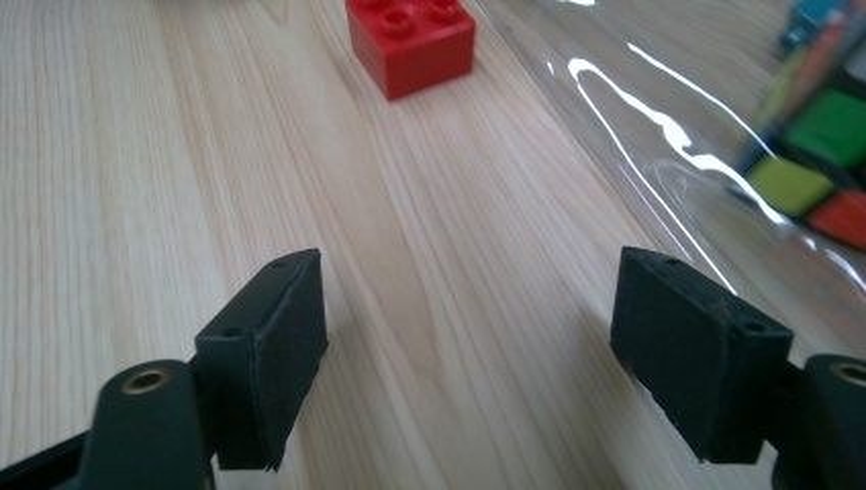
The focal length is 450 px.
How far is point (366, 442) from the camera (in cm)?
9.4
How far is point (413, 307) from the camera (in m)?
0.109
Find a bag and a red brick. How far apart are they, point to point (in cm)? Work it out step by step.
Bag: pixel (715, 123), depth: about 13.8 cm
Red brick: pixel (409, 41), depth: about 13.0 cm
Difference in the image plane: about 9.8 cm
Depth difference = 13.8 - 13.0 = 0.8 cm
Distance = sqrt(difference in the image plane^2 + depth difference^2) = sqrt(9.8^2 + 0.8^2) = 9.8 cm
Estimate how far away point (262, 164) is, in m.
0.131
